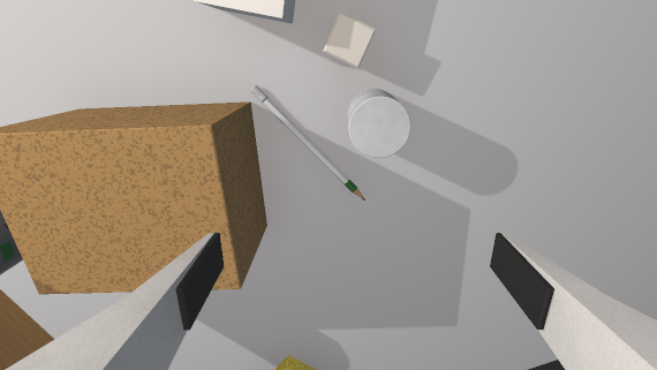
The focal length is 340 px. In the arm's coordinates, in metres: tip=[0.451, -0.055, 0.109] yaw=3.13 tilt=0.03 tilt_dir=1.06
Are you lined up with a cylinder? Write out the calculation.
Cylinder: at (377, 123)
Where the gripper would land: (348, 143)
Error right in the image ≈ 0.018 m
Error up in the image ≈ 0.026 m
Image right, in the arm's axes = (cos(yaw), sin(yaw)) = (cos(3.13), sin(3.13)) = (-1.000, 0.012)
Image up, in the arm's axes = (-sin(yaw), cos(yaw)) = (-0.012, -1.000)
Move = error right * image right + error up * image up = 0.018 * (-1.000, 0.012) + 0.026 * (-0.012, -1.000) = (-0.018, -0.026) m
New position = tip + move = (0.451, -0.055) + (-0.018, -0.026) = (0.433, -0.081) m
Distance to move = sqrt((-0.018)^2 + (-0.026)^2) = 0.032 m
Lined up (within 0.02 m)? 0.032 >= 0.02, so no
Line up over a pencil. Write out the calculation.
Pencil: at (304, 140)
Where the gripper would land: (348, 143)
Error right in the image ≈ -0.036 m
Error up in the image ≈ 0.005 m
Image right, in the arm's axes = (cos(yaw), sin(yaw)) = (cos(3.13), sin(3.13)) = (-1.000, 0.012)
Image up, in the arm's axes = (-sin(yaw), cos(yaw)) = (-0.012, -1.000)
Move = error right * image right + error up * image up = -0.036 * (-1.000, 0.012) + 0.005 * (-0.012, -1.000) = (0.036, -0.005) m
New position = tip + move = (0.451, -0.055) + (0.036, -0.005) = (0.487, -0.060) m
Distance to move = sqrt(0.036^2 + (-0.005)^2) = 0.036 m
Already lined up (within 0.02 m)? 0.036 >= 0.02, so no
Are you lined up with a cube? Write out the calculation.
Cube: at (349, 39)
Where the gripper would land: (348, 143)
Error right in the image ≈ -0.001 m
Error up in the image ≈ 0.078 m
Image right, in the arm's axes = (cos(yaw), sin(yaw)) = (cos(3.13), sin(3.13)) = (-1.000, 0.012)
Image up, in the arm's axes = (-sin(yaw), cos(yaw)) = (-0.012, -1.000)
Move = error right * image right + error up * image up = -0.001 * (-1.000, 0.012) + 0.078 * (-0.012, -1.000) = (0.000, -0.078) m
New position = tip + move = (0.451, -0.055) + (0.000, -0.078) = (0.451, -0.133) m
Distance to move = sqrt(0.000^2 + (-0.078)^2) = 0.078 m
Lined up (within 0.02 m)? 0.078 >= 0.02, so no
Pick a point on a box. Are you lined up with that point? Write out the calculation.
Box: at (126, 191)
Where the gripper would land: (348, 143)
Error right in the image ≈ -0.134 m
Error up in the image ≈ -0.007 m
Image right, in the arm's axes = (cos(yaw), sin(yaw)) = (cos(3.13), sin(3.13)) = (-1.000, 0.012)
Image up, in the arm's axes = (-sin(yaw), cos(yaw)) = (-0.012, -1.000)
Move = error right * image right + error up * image up = -0.134 * (-1.000, 0.012) + (-0.007) * (-0.012, -1.000) = (0.134, 0.005) m
New position = tip + move = (0.451, -0.055) + (0.134, 0.005) = (0.585, -0.050) m
Distance to move = sqrt(0.134^2 + 0.005^2) = 0.134 m
Lined up (within 0.02 m)? 0.134 >= 0.02, so no
